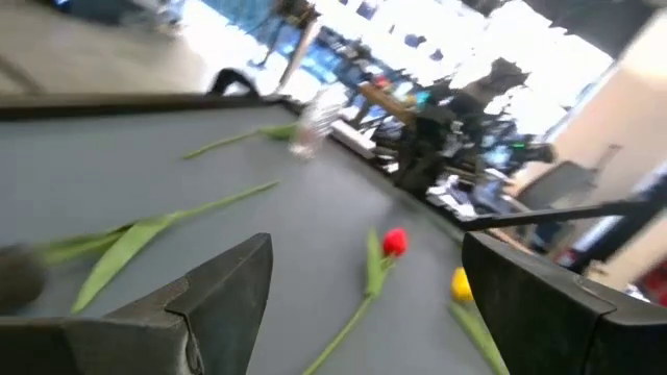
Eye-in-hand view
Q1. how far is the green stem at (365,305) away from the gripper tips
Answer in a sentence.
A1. The gap from the gripper tips to the green stem at (365,305) is around 258 millimetres.

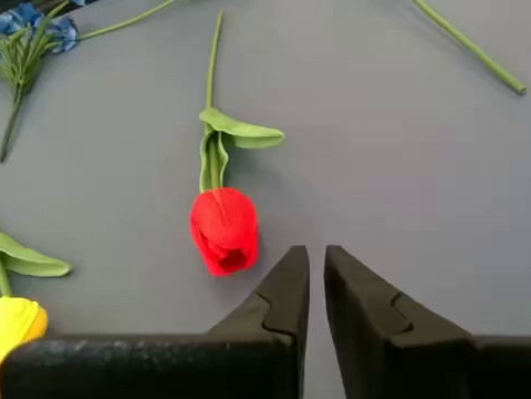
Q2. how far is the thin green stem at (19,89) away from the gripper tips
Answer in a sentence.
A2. The gap from the gripper tips to the thin green stem at (19,89) is around 440 millimetres.

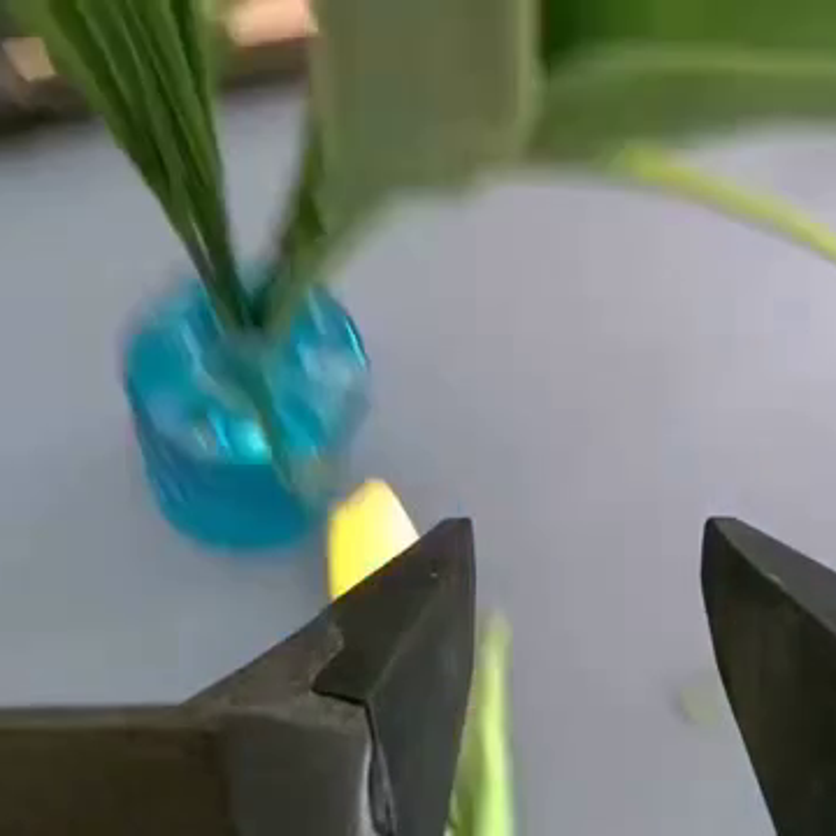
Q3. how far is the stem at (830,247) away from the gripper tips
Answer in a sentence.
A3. The gap from the gripper tips to the stem at (830,247) is around 396 millimetres.

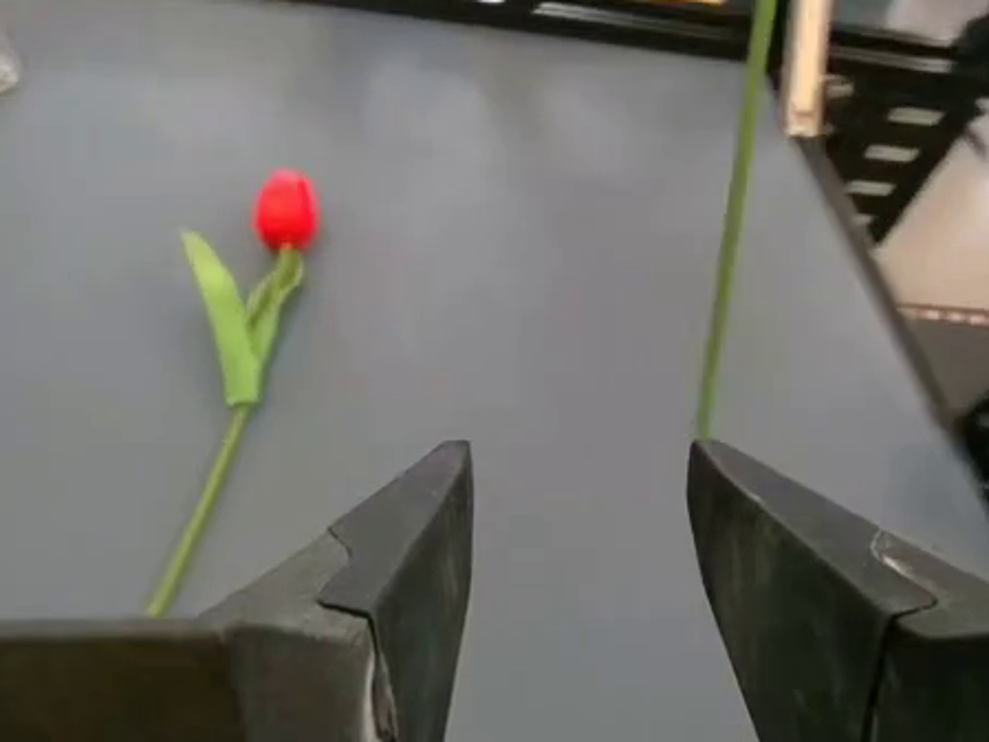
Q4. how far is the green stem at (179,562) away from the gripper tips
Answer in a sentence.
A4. The gap from the gripper tips to the green stem at (179,562) is around 224 millimetres.

